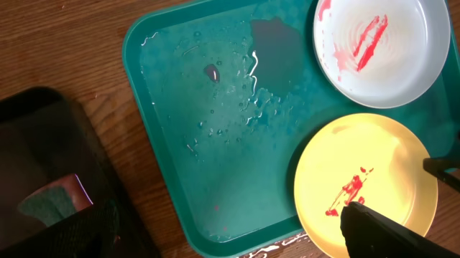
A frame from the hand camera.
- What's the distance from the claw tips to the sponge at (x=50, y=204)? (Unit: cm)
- Right now, the sponge at (x=50, y=204) is 23.7cm from the gripper tips.
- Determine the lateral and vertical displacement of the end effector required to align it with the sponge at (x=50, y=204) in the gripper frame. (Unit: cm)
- In gripper coordinates, pointing the fingers straight at the sponge at (x=50, y=204) calls for a shift of 18.4cm left and 10.2cm down.
